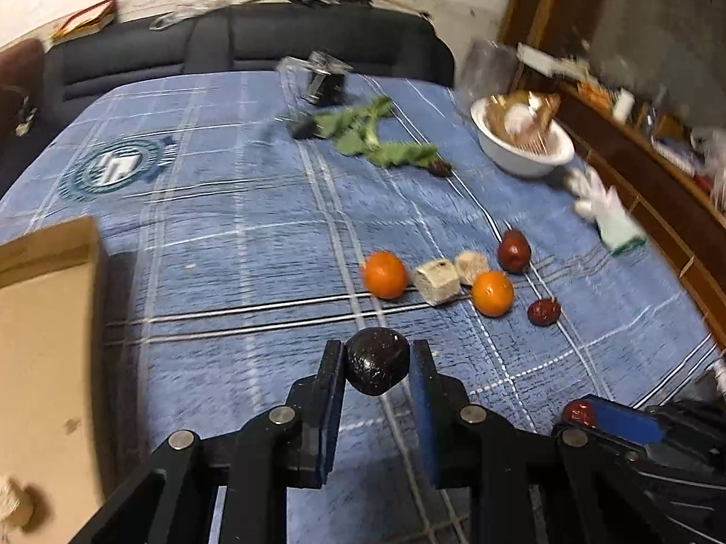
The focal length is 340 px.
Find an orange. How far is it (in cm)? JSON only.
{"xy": [493, 290], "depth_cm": 22.4}
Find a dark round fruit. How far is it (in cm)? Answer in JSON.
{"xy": [378, 354], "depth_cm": 11.1}
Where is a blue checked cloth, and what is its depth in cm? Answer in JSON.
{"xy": [238, 233], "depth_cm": 24.8}
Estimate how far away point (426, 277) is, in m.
0.220
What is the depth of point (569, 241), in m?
0.325
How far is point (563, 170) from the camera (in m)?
0.452
